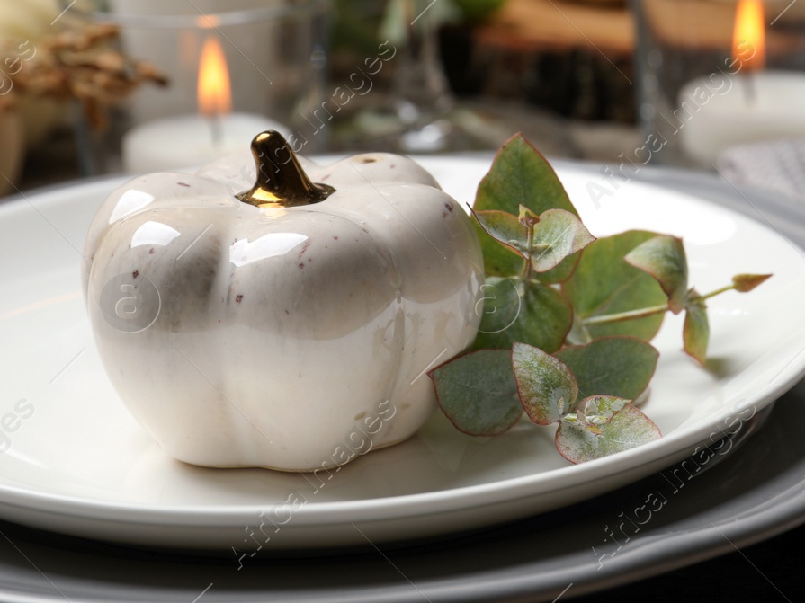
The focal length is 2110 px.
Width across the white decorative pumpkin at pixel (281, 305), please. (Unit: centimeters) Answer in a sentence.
The real-world width of the white decorative pumpkin at pixel (281, 305) is close to 7.7 cm.
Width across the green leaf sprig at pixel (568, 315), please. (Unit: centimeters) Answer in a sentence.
The real-world width of the green leaf sprig at pixel (568, 315) is close to 7.4 cm.
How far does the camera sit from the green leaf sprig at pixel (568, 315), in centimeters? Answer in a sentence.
From the lens, the green leaf sprig at pixel (568, 315) is about 44.3 cm away.
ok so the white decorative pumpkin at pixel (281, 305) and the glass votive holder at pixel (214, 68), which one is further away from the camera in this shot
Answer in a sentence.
Ranking the white decorative pumpkin at pixel (281, 305) and the glass votive holder at pixel (214, 68) by depth, the farther comes out as the glass votive holder.
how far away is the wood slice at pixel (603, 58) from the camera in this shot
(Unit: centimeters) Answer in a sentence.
The distance from the camera to the wood slice at pixel (603, 58) is 84.6 cm.
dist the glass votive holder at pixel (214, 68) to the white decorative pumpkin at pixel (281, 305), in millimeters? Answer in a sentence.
The white decorative pumpkin at pixel (281, 305) lies at a distance from the glass votive holder at pixel (214, 68) of about 231 mm.
